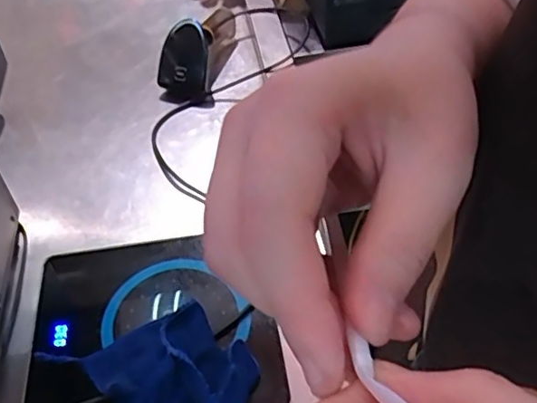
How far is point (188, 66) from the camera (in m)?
0.736
